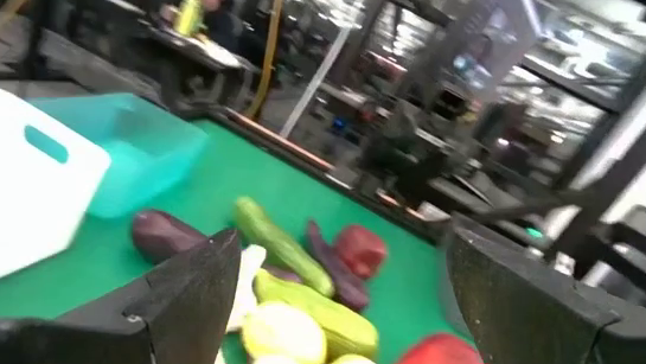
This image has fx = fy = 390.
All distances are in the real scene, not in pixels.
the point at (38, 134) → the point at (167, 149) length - 206mm
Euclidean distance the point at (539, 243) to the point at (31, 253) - 840mm
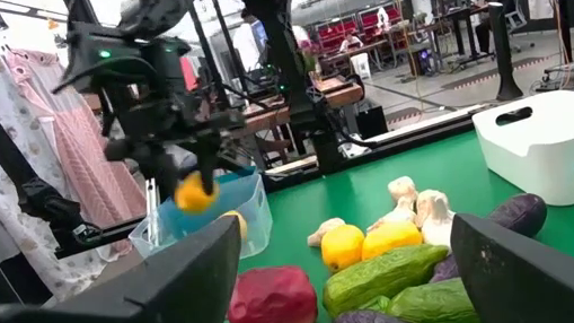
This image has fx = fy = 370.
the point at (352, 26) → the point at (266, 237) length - 4495mm
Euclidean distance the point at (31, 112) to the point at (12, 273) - 1472mm
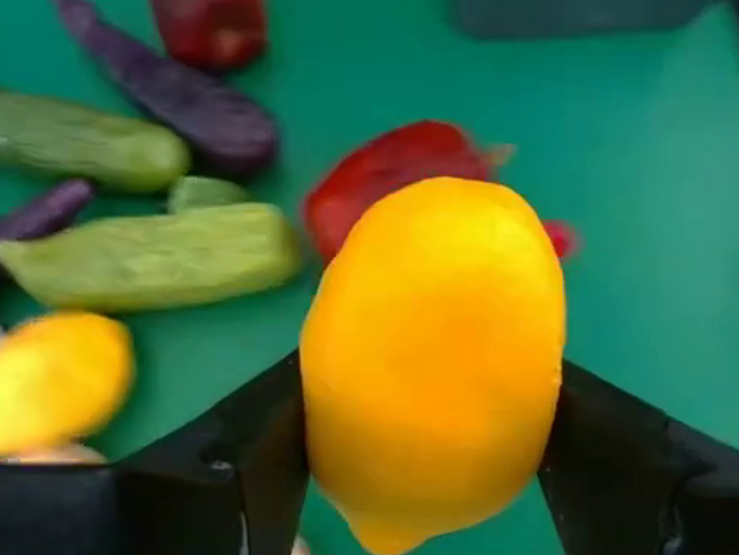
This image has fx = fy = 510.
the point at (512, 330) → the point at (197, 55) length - 263mm
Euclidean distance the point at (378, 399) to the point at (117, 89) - 260mm
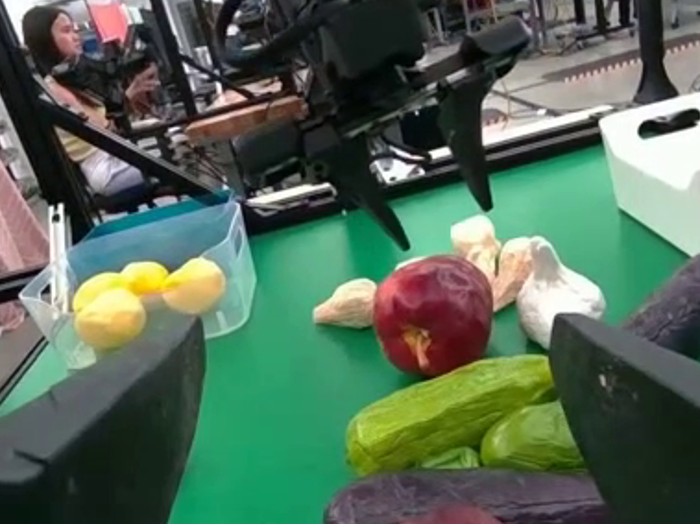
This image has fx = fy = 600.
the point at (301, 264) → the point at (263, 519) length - 362mm
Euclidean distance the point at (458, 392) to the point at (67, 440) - 280mm
